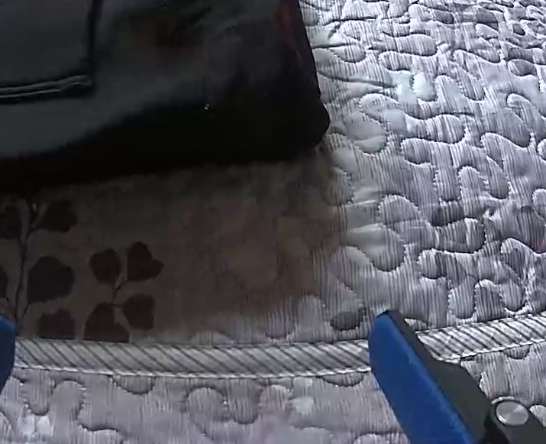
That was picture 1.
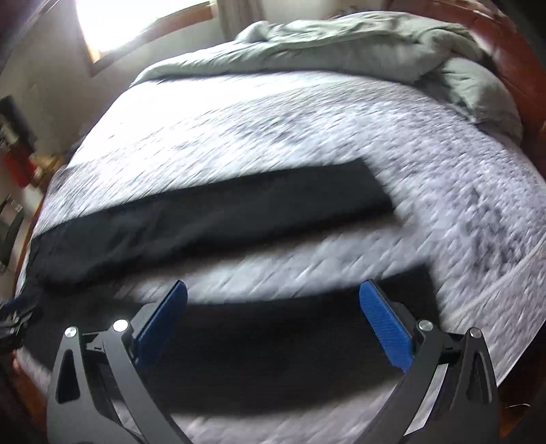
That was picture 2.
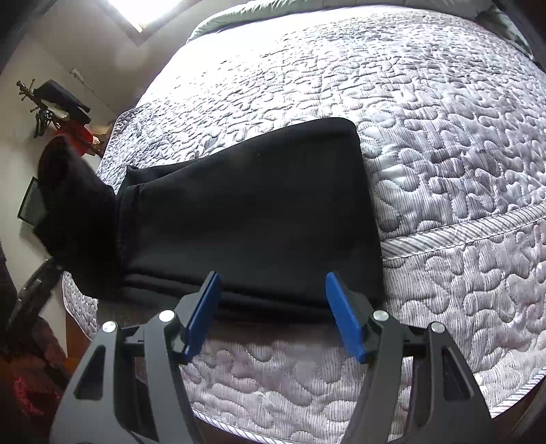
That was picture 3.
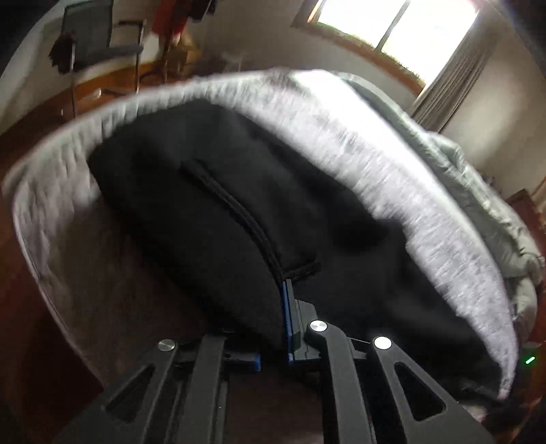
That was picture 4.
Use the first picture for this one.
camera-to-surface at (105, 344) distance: 21.2 centimetres
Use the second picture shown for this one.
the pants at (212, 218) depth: 25.6 centimetres
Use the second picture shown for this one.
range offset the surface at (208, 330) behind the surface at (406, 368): 12.7 centimetres
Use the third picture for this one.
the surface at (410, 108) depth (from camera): 15.7 centimetres
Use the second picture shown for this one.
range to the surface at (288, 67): 63.7 centimetres
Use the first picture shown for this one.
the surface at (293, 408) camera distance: 20.5 centimetres
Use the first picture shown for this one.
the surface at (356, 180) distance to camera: 24.6 centimetres
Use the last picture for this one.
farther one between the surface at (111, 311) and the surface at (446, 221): the surface at (446, 221)
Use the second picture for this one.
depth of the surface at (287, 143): 32.8 centimetres
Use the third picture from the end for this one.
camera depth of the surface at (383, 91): 42.2 centimetres
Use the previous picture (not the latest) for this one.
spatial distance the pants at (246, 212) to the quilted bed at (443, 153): 18.5 centimetres
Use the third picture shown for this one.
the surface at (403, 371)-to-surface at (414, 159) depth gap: 4.4 centimetres
